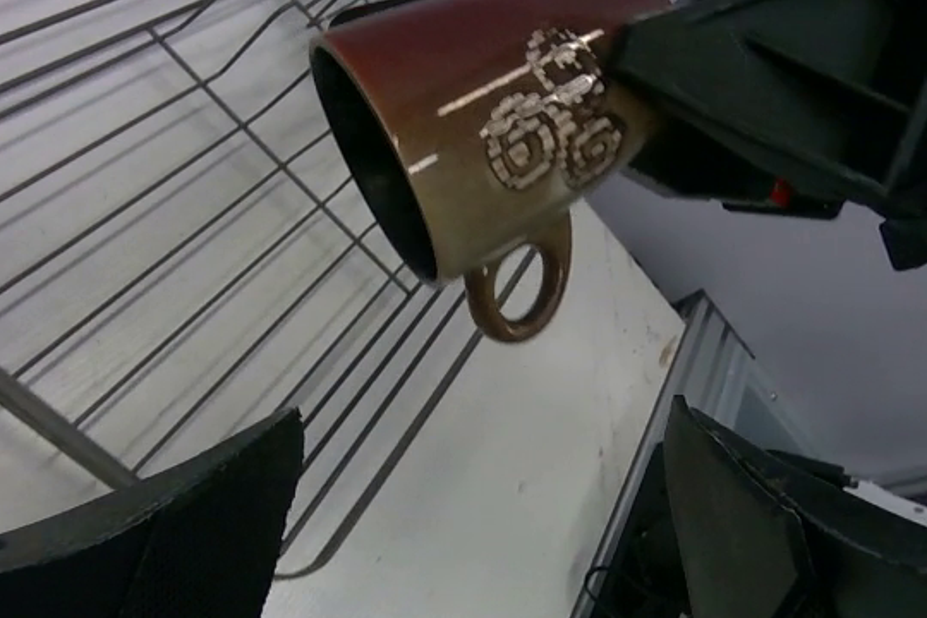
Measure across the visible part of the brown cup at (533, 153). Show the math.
Physical span ~ 8.2 cm
Opposite edges: (365, 197), (656, 122)
Apparent span = sqrt((656 - 365)**2 + (197 - 122)**2) = 301 px
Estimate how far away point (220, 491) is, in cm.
11.0
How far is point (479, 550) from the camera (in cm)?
41.8
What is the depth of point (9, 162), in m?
0.31
